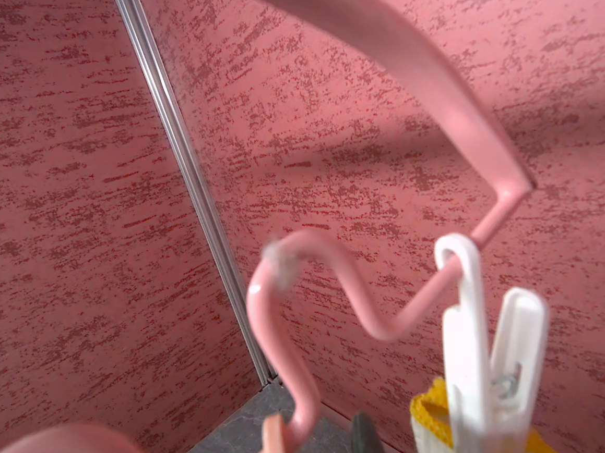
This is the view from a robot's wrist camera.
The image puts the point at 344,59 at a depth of 37.0 cm.
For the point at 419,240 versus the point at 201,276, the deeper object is the point at 201,276.
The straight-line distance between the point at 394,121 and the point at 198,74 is 41.2 cm.
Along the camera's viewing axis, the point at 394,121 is 34.9 cm out.
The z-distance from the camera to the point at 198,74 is 62.4 cm.
